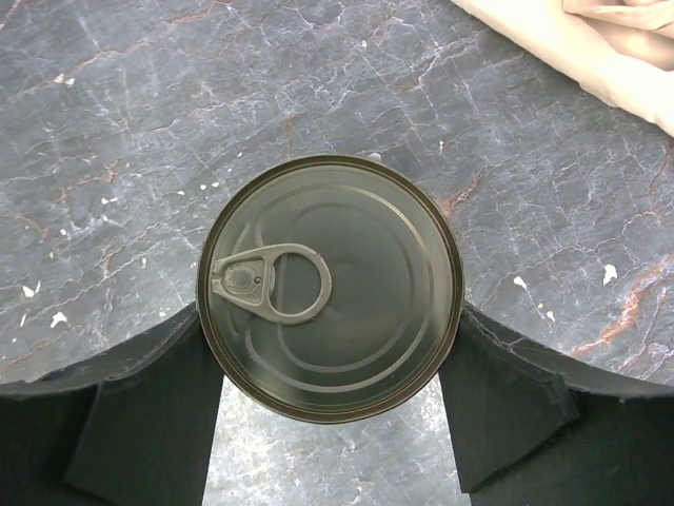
Which lies at the greater depth: the dark round tin at (x=330, y=286) or point (x=646, y=289)? Use a full sentence. Answer: Between the dark round tin at (x=330, y=286) and point (x=646, y=289), the object deeper in the scene is point (x=646, y=289).
Which lies at the greater depth: point (x=71, y=298) or point (x=230, y=290)? Use a full sentence. Answer: Between point (x=71, y=298) and point (x=230, y=290), the object deeper in the scene is point (x=71, y=298).
I want to know how far point (x=460, y=235) is from the camera. Use a full sentence. Answer: In this image, the depth of point (x=460, y=235) is roughly 22.6 cm.
What's the 3D distance the dark round tin at (x=330, y=286) to point (x=621, y=183)? Use a full sentence. Answer: Point (x=621, y=183) lies at a distance from the dark round tin at (x=330, y=286) of about 19.3 cm.
dist point (x=646, y=289) to point (x=71, y=298)? Tell me briefly. Answer: distance from point (x=646, y=289) to point (x=71, y=298) is roughly 32.6 cm
Guess how far point (x=117, y=279) is from the lens. Use a full sentence. Answer: Relative to the camera, point (x=117, y=279) sits at a depth of 24.1 cm.
Please tell me the depth of point (x=621, y=183) as seen from the camera. Tell me briefly. Answer: Point (x=621, y=183) is at a depth of 22.0 cm.
